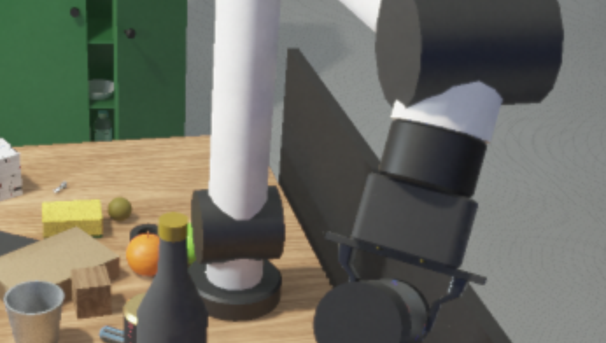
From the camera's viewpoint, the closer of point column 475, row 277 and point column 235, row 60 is point column 475, row 277.
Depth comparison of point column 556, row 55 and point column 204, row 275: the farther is point column 204, row 275.
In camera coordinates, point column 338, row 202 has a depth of 5.3ft.
